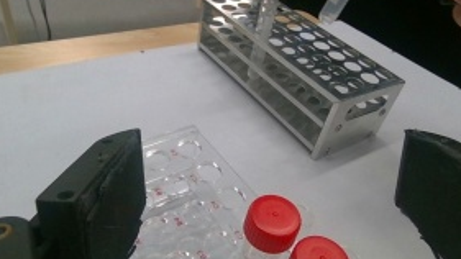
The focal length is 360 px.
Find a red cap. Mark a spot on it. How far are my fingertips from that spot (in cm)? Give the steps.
Where the fingertips would meet: pixel (266, 152), depth ≈ 11.2 cm
Red cap: pixel (271, 222), depth ≈ 13.2 cm
Forward = object depth - fingertip depth = 13.2 - 11.2 = 2.0 cm
Right of the fingertips ≈ 0.4 cm
Down from the fingertips ≈ 2.6 cm
Distance = sqrt(forward^2 + right^2 + down^2) = sqrt(2.0^2 + 0.4^2 + 2.6^2) = 3.3 cm
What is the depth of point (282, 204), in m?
0.139
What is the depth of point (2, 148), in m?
0.305
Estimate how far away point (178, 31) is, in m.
0.570
